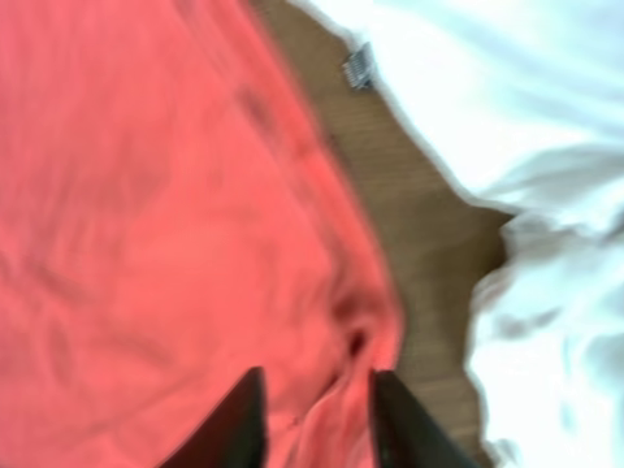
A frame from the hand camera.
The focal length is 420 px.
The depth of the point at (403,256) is 19.5 cm.
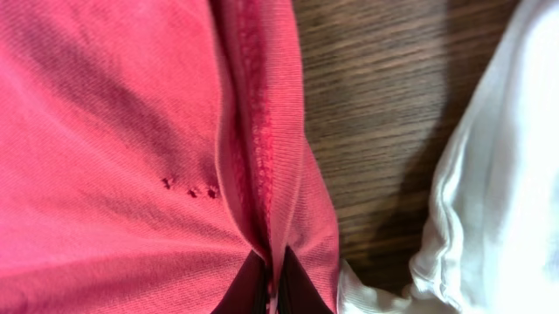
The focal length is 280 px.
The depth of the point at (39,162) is 9.5 cm.
